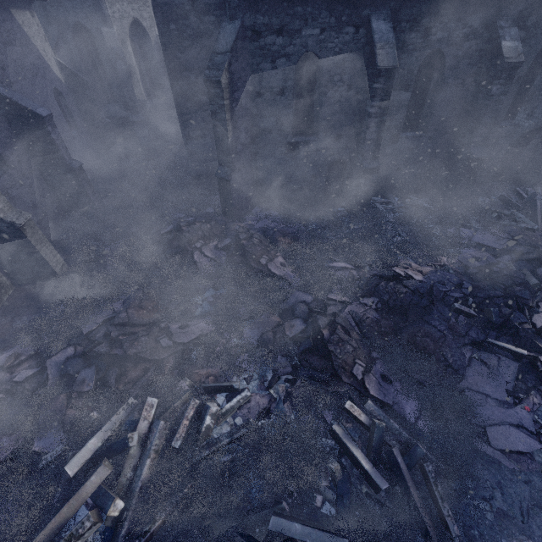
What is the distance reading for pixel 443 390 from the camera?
5.81 meters

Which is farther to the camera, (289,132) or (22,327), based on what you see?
(289,132)

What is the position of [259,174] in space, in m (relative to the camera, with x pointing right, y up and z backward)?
(-0.46, 3.88, -10.85)

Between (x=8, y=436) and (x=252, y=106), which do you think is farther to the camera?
(x=252, y=106)

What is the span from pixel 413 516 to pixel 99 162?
20.5m

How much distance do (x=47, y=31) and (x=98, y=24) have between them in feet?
12.2

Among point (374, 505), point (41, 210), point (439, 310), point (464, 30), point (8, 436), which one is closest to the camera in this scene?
point (374, 505)

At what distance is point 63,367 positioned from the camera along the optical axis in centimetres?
625

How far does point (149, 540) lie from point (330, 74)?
12.3m

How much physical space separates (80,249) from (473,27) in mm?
15153

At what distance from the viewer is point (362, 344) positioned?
6.56 meters

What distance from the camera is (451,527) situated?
4.18 metres

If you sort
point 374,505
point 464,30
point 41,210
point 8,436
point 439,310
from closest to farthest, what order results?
point 374,505, point 8,436, point 439,310, point 464,30, point 41,210

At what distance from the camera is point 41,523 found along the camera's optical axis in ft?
14.4

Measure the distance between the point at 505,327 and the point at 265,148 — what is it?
9.11m

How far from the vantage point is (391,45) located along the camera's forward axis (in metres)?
8.07

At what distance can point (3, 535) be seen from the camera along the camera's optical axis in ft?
14.1

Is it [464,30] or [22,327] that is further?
[464,30]

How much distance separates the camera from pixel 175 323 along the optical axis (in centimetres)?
721

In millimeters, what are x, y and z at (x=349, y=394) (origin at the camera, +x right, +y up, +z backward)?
(1664, -2618, -5758)

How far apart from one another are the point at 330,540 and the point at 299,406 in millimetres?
1991

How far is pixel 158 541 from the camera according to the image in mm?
4219

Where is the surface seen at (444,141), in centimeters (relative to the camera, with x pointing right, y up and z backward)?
(711, 530, -1112)
